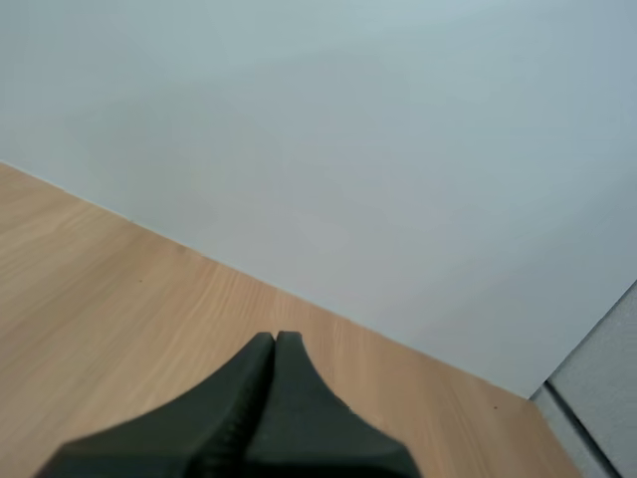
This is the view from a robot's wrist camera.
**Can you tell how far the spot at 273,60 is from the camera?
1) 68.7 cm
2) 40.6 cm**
2) 40.6 cm

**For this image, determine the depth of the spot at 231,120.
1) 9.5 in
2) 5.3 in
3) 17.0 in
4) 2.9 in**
3) 17.0 in

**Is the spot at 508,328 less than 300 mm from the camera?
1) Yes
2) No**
2) No

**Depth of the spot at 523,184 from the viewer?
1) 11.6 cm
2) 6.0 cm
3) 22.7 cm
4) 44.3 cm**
4) 44.3 cm

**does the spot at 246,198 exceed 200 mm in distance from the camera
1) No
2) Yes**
2) Yes

